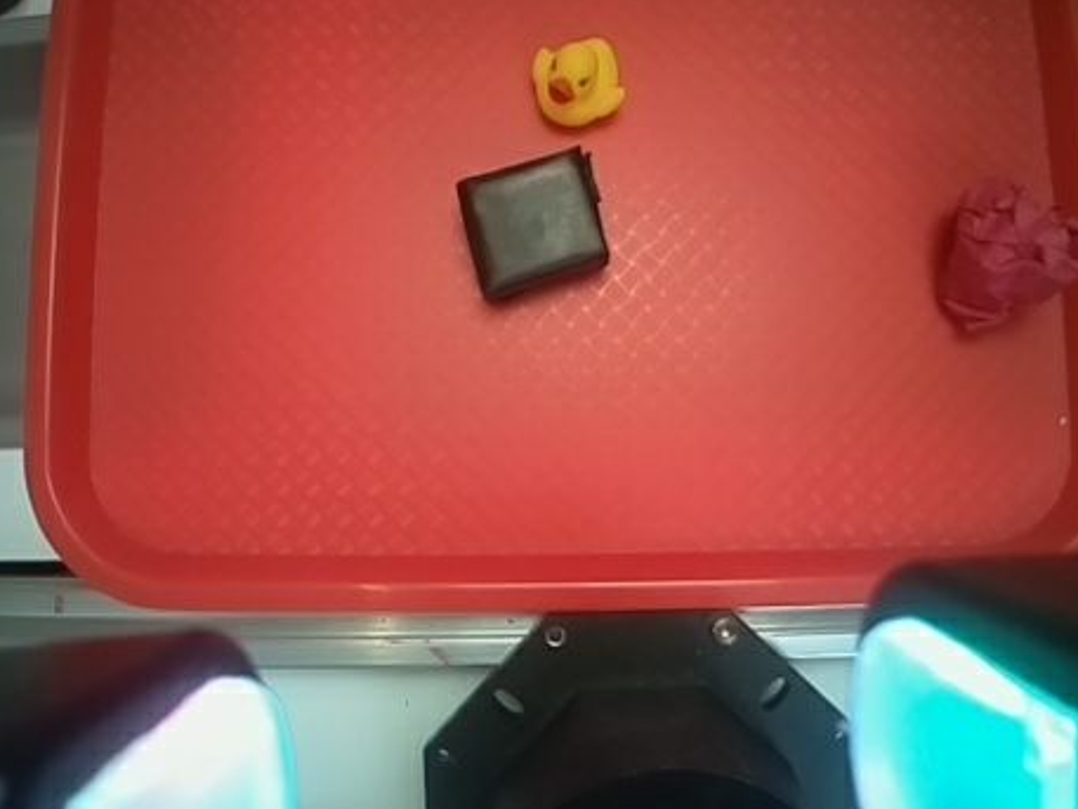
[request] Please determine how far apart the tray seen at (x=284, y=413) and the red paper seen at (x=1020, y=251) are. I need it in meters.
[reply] ~0.268 m
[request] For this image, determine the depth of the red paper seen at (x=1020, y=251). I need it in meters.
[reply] ~0.260 m
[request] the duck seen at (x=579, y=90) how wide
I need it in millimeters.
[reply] ~31 mm
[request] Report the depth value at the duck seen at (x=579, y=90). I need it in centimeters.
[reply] ~27.9 cm
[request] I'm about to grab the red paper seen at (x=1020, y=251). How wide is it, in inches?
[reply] ~1.9 in
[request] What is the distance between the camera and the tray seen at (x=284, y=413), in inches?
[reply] ~11.3 in
